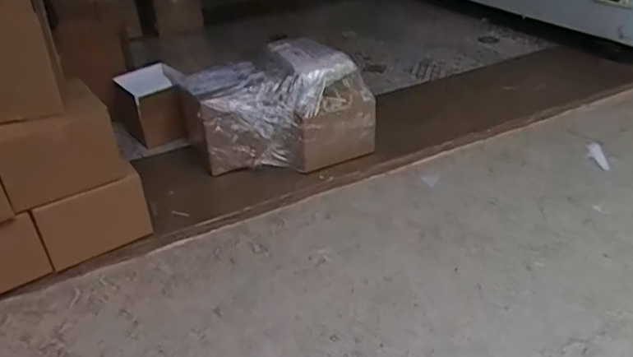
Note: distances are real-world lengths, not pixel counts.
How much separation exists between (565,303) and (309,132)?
768 mm

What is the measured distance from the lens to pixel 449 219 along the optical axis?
55.06 inches

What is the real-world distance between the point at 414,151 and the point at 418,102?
0.318m

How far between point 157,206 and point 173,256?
192 mm

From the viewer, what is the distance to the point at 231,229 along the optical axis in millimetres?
1412

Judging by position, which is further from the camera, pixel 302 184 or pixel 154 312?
pixel 302 184

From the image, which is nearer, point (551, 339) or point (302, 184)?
point (551, 339)

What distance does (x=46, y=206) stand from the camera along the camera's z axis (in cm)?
121.4

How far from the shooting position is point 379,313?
114.9 cm

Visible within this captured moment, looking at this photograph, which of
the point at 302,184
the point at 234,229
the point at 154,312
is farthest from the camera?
the point at 302,184

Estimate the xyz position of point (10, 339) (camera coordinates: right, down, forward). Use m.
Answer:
(-0.648, 0.340, 1.147)

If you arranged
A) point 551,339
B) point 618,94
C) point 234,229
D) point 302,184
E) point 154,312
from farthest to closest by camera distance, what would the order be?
point 618,94 → point 302,184 → point 234,229 → point 154,312 → point 551,339

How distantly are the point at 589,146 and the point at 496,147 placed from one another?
0.913 ft

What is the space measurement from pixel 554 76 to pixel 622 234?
96.6 cm

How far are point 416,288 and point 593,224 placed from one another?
0.536 m

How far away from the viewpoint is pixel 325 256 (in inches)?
51.40

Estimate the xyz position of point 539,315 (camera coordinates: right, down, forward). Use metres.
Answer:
(0.456, 0.280, 1.107)

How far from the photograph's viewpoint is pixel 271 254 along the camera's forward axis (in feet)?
4.378

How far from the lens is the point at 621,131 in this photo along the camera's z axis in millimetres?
1802

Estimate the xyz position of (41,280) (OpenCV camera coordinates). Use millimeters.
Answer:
(-660, 246, 1301)

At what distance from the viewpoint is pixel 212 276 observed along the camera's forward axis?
1276 millimetres

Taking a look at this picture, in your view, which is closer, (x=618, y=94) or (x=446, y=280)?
(x=446, y=280)

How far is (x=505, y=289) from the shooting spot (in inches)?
46.08
